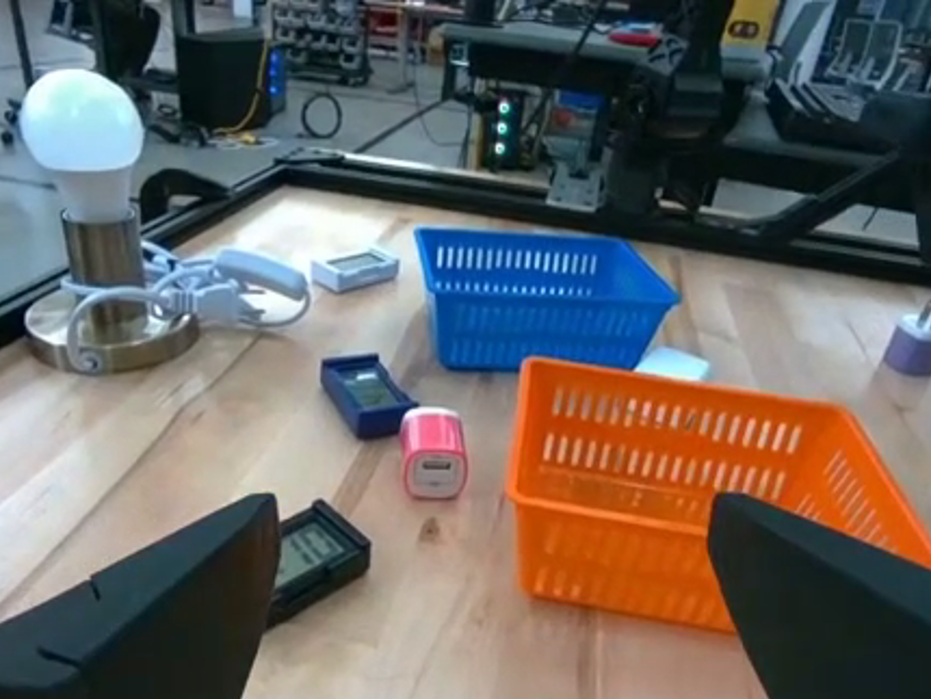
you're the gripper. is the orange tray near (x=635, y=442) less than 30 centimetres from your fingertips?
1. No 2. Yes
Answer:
2
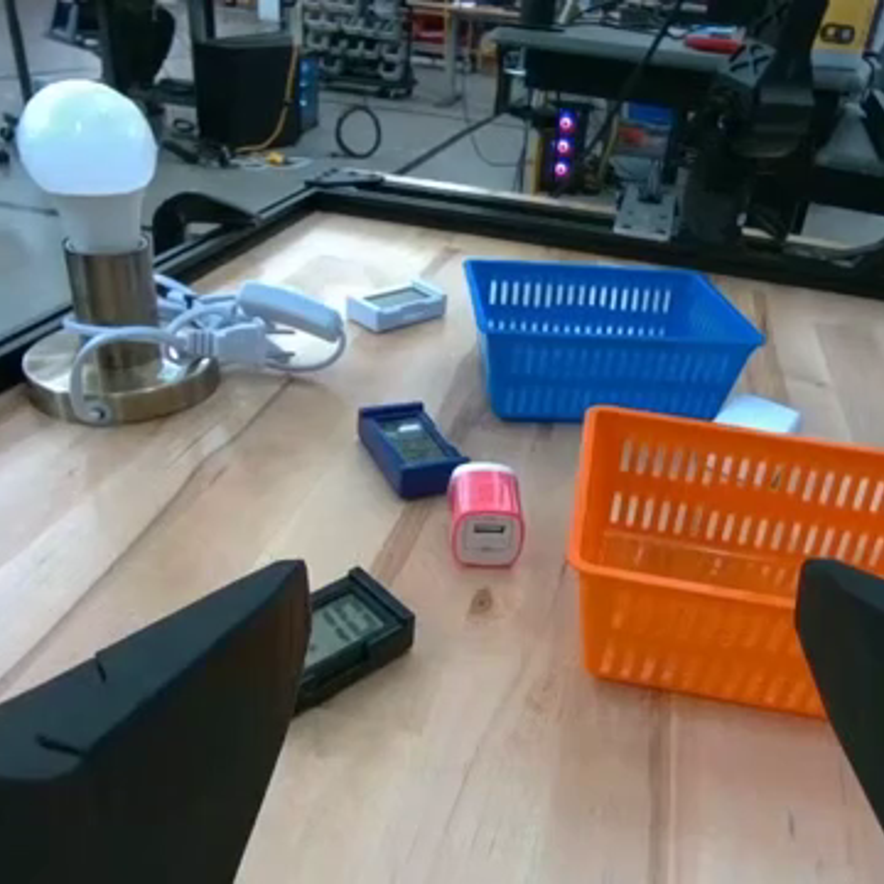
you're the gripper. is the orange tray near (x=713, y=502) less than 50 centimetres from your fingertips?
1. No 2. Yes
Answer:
2
